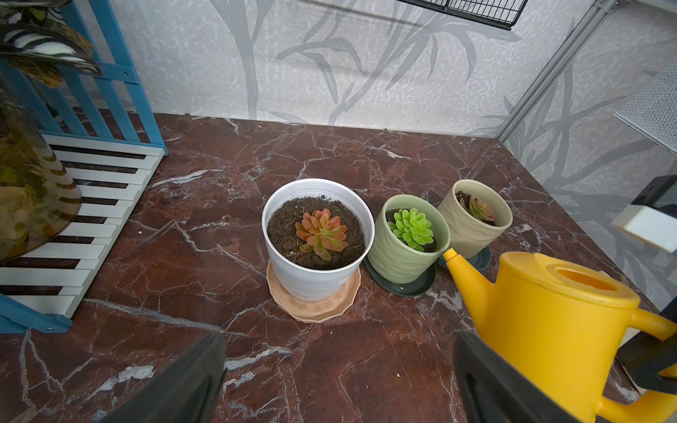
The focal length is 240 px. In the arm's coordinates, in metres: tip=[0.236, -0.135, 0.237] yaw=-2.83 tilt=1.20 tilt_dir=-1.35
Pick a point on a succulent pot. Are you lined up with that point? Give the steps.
Succulent pot: at (400, 263)
Spot straight below the gripper: (291, 402)
Error right in the image: about 0.129 m
Error up in the image: about 0.141 m
Image right, in the arm's axes = (cos(yaw), sin(yaw)) = (cos(-2.83), sin(-2.83)) = (-0.952, -0.307)
Image up, in the arm's axes = (-sin(yaw), cos(yaw)) = (0.307, -0.952)
Move = error right * image right + error up * image up = 0.129 * (-0.952, -0.307) + 0.141 * (0.307, -0.952) = (-0.080, -0.174) m
Target = tip + move = (0.236, -0.135) + (-0.080, -0.174) = (0.156, -0.309) m
Length of the move = sqrt((-0.080)^2 + (-0.174)^2) = 0.192 m
Lined up (within 0.02 m)? 0.192 >= 0.02, so no
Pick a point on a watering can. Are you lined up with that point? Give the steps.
Watering can: at (553, 316)
Spot straight below the gripper: (291, 402)
Error right in the image: about 0.197 m
Error up in the image: about 0.042 m
Image right, in the arm's axes = (cos(yaw), sin(yaw)) = (cos(-2.83), sin(-2.83)) = (-0.952, -0.307)
Image up, in the arm's axes = (-sin(yaw), cos(yaw)) = (0.307, -0.952)
Move = error right * image right + error up * image up = 0.197 * (-0.952, -0.307) + 0.042 * (0.307, -0.952) = (-0.175, -0.100) m
Target = tip + move = (0.236, -0.135) + (-0.175, -0.100) = (0.061, -0.235) m
Length of the move = sqrt((-0.175)^2 + (-0.100)^2) = 0.202 m
Lined up (within 0.02 m)? 0.202 >= 0.02, so no
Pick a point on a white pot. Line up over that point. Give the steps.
White pot: at (309, 284)
Spot straight below the gripper: (291, 402)
Error right in the image: about 0.001 m
Error up in the image: about 0.088 m
Image right, in the arm's axes = (cos(yaw), sin(yaw)) = (cos(-2.83), sin(-2.83)) = (-0.952, -0.307)
Image up, in the arm's axes = (-sin(yaw), cos(yaw)) = (0.307, -0.952)
Move = error right * image right + error up * image up = 0.001 * (-0.952, -0.307) + 0.088 * (0.307, -0.952) = (0.026, -0.084) m
Target = tip + move = (0.236, -0.135) + (0.026, -0.084) = (0.262, -0.219) m
Length of the move = sqrt(0.026^2 + (-0.084)^2) = 0.088 m
Already lined up (within 0.02 m)? 0.088 >= 0.02, so no
